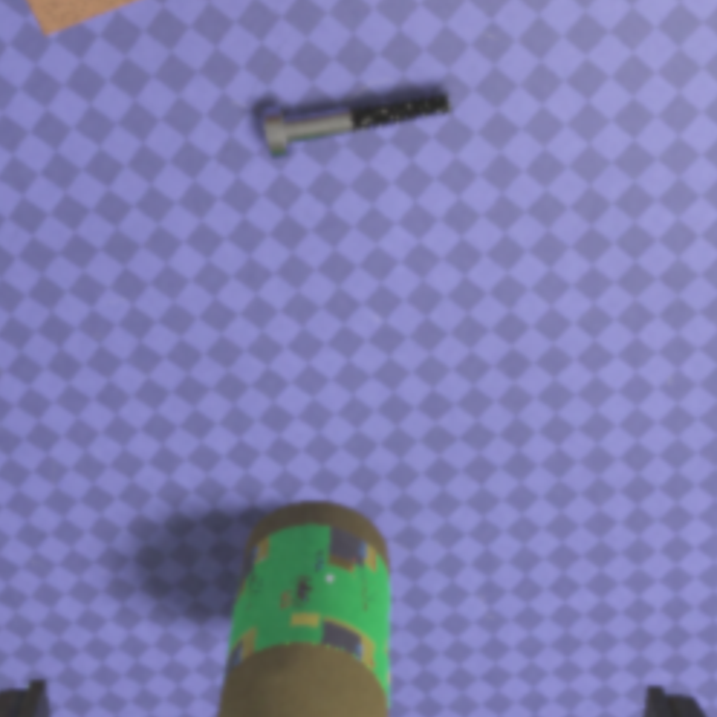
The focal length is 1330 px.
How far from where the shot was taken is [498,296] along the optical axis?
424 millimetres

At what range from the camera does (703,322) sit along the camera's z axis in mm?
426

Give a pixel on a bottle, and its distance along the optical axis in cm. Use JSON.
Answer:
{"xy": [305, 680], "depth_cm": 38.6}

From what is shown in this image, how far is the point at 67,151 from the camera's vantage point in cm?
40.4

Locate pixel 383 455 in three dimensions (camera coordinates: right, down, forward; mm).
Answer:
(8, 33, 454)

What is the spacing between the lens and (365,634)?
0.413 metres

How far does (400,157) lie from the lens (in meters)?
0.402

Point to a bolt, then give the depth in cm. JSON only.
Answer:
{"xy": [345, 119], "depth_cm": 38.5}

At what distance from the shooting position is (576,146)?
399mm

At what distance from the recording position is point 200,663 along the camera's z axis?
1.642 feet

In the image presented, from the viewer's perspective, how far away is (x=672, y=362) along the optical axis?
434 millimetres
